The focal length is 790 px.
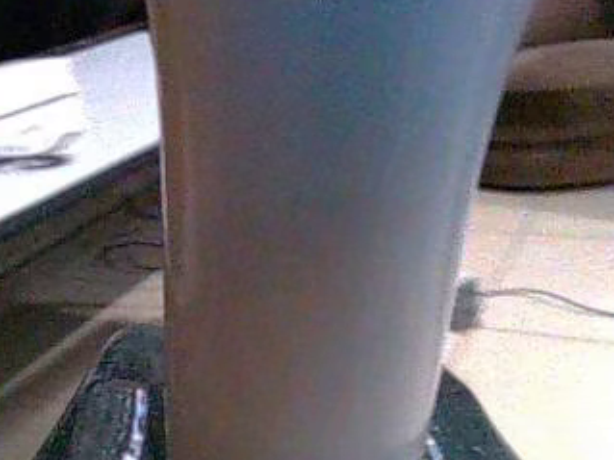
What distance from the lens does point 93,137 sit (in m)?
0.846

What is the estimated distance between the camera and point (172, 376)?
58 mm

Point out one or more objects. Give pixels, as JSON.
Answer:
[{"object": "grey broom handle", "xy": [303, 214]}]

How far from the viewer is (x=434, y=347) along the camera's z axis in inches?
2.26

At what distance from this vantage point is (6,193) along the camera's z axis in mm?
710

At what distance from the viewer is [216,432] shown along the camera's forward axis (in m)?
0.057
